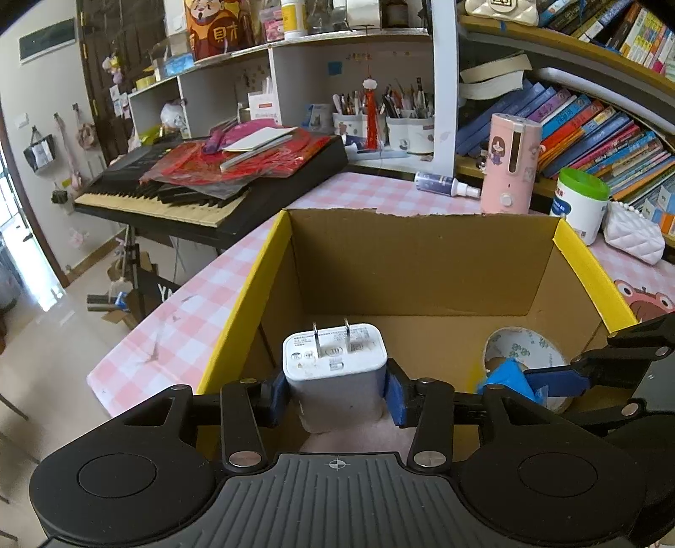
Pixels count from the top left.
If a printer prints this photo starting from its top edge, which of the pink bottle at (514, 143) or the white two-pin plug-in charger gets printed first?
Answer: the pink bottle
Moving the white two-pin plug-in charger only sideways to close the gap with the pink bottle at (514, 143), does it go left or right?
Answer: right
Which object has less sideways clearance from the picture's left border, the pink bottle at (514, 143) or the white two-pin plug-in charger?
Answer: the white two-pin plug-in charger
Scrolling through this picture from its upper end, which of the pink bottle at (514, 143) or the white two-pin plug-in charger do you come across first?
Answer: the pink bottle
